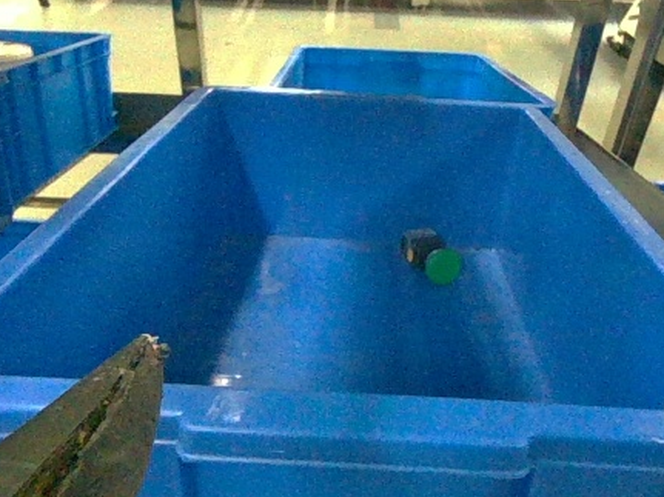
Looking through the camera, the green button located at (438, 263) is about 63 cm away.
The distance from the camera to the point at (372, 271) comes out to 65 cm.
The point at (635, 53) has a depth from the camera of 95 cm.
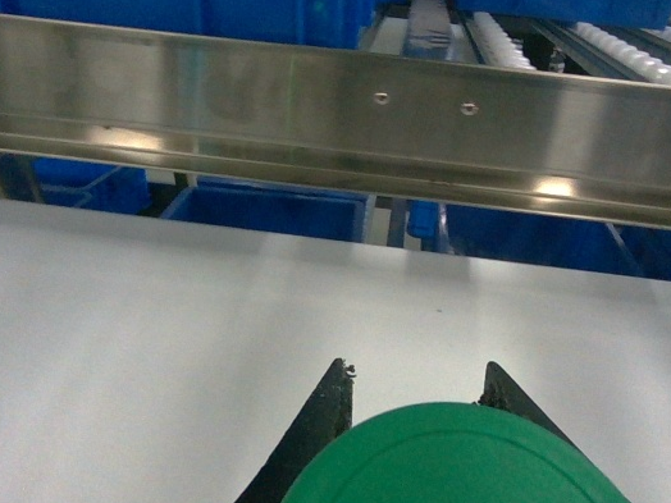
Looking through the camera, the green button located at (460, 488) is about 6 cm away.
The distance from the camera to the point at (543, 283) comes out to 42 cm.
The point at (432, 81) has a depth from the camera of 32 cm.
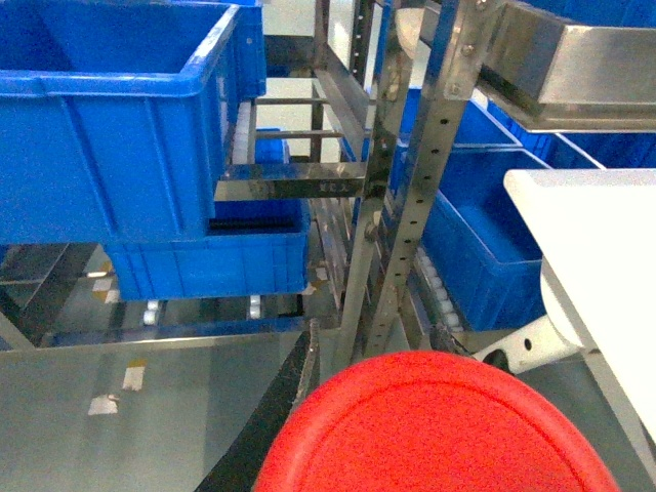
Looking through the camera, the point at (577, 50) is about 39 cm away.
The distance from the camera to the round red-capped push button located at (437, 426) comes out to 6 cm.
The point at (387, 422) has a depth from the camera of 7 cm.
